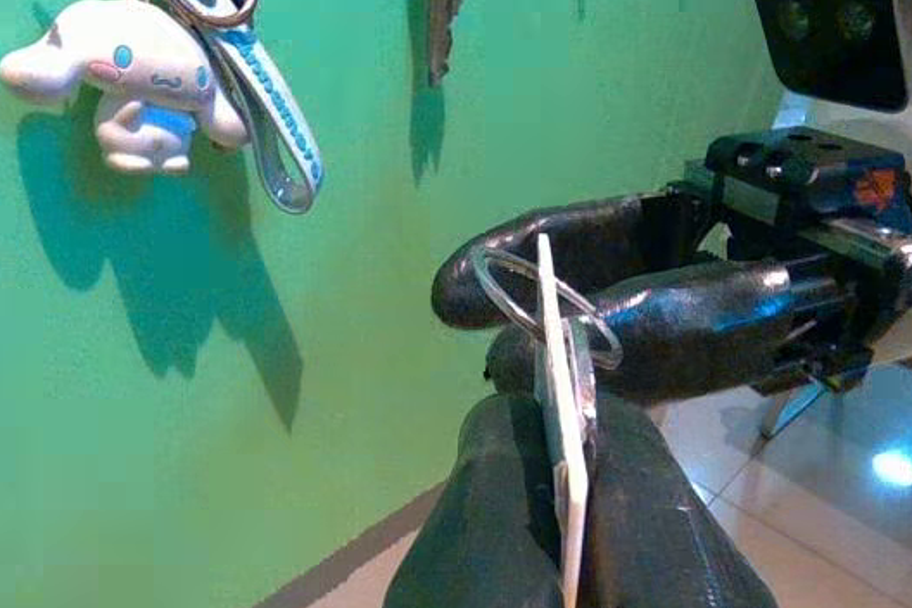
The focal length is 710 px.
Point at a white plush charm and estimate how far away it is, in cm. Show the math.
Pixel: (123, 47)
Edge pixels: (97, 135), (182, 26)
Size in the image = sqrt((182 - 97)**2 + (135 - 26)**2) = 138 px
Physical size ~ 3.3 cm
Depth = focal length * physical size / size in the image = 710 * 3.3 / 138 = 17.0 cm
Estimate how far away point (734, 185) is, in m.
0.163
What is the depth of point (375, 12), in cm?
23.2
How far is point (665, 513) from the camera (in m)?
0.068
